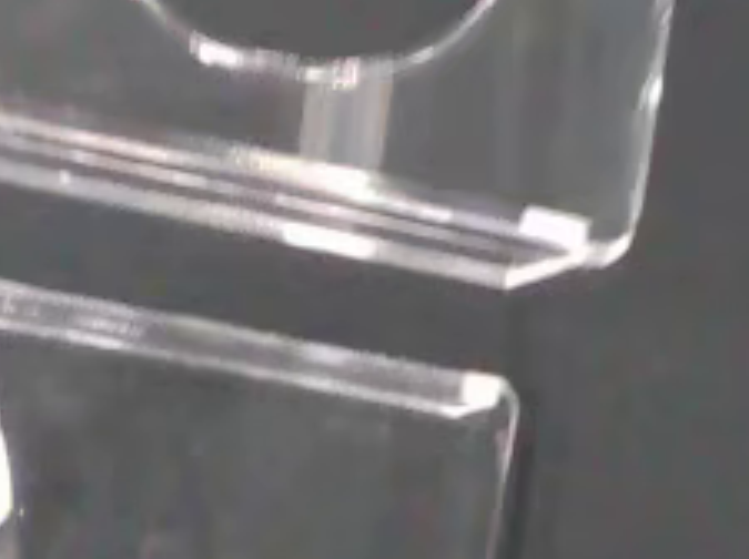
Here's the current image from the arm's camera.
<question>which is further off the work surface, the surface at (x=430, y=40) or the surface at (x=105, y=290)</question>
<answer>The surface at (x=430, y=40).</answer>
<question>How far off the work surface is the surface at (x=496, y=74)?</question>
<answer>18.9 cm.</answer>
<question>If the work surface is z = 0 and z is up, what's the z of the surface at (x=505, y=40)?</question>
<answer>18.9 cm.</answer>
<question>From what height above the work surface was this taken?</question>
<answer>37.0 cm.</answer>
